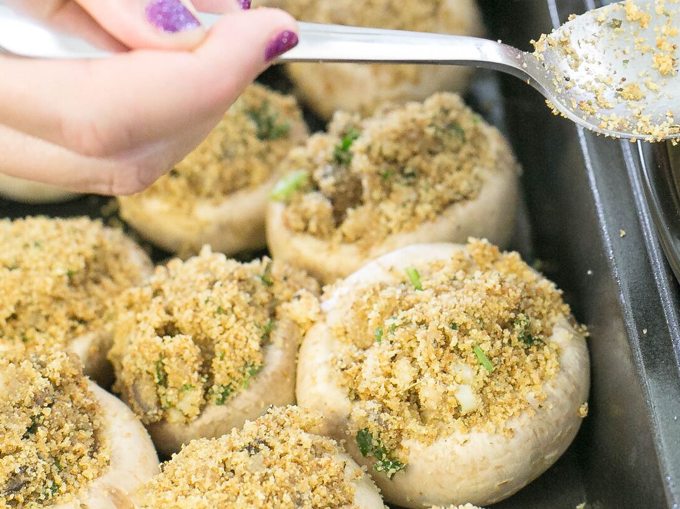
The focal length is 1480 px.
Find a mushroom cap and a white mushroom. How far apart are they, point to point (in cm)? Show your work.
Mushroom cap: at (454, 452), depth: about 29.6 cm
White mushroom: at (446, 370), depth: about 29.8 cm
Offset in the image plane: about 1.6 cm
Depth offset = 29.8 - 29.6 = 0.2 cm
Total distance = sqrt(offset in the image plane^2 + depth offset^2) = sqrt(1.6^2 + 0.2^2) = 1.6 cm
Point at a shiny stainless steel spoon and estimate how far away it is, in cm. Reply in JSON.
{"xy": [564, 68], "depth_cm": 31.3}
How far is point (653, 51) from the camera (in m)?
0.309
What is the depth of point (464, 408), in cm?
29.6
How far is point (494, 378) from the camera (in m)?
0.300
